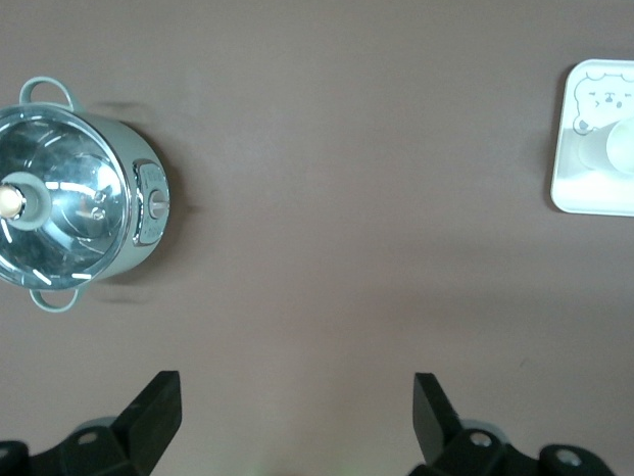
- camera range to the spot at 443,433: 0.11 m
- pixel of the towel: Can't see any towel
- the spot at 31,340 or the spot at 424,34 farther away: The spot at 31,340
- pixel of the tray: 594,196
